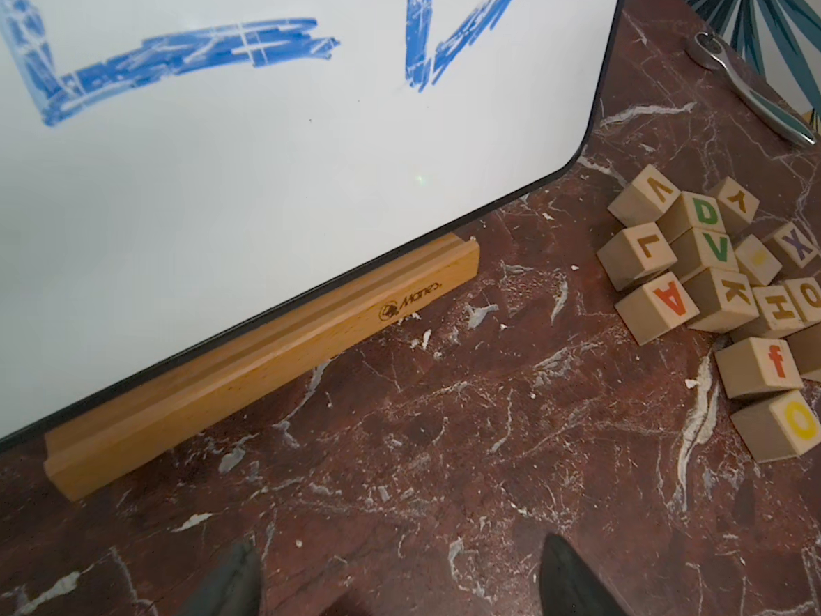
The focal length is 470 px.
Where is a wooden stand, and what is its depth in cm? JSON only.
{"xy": [109, 441], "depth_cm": 16.0}
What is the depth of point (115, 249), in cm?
15.0
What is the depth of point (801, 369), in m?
0.331
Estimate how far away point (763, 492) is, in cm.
28.6
